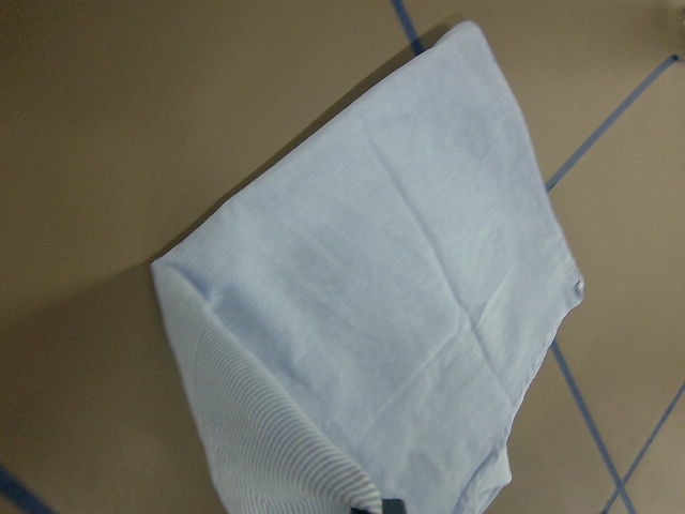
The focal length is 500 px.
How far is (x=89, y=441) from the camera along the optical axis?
0.302 metres

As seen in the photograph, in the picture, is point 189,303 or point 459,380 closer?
point 189,303

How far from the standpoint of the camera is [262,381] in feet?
0.744

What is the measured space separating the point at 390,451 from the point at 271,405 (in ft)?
0.762

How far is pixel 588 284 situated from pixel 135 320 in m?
0.464

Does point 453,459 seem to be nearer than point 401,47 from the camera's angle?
No

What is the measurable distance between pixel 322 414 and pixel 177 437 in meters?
0.103

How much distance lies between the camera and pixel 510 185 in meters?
0.457

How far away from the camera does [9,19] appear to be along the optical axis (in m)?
0.266

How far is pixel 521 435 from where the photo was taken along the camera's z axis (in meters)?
0.510

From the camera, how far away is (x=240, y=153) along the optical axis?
0.336 metres

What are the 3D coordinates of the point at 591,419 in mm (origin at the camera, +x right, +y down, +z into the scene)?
(286, 183, 572)

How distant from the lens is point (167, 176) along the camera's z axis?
0.315 metres

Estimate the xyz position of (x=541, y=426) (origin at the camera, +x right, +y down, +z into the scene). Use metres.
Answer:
(0.210, 0.177, 0.527)

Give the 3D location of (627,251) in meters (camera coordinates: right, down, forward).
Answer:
(0.333, -0.010, 0.582)

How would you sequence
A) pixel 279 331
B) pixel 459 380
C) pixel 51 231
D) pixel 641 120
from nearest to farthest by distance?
1. pixel 51 231
2. pixel 279 331
3. pixel 459 380
4. pixel 641 120

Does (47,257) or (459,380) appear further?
(459,380)

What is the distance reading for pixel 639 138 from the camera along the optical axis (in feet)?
1.891

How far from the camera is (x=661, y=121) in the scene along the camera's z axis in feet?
1.956

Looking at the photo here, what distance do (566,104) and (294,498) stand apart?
1.551ft

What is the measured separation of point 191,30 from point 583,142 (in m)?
0.408

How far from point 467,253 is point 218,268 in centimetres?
22.5

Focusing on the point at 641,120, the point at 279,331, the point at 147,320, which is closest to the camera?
the point at 147,320
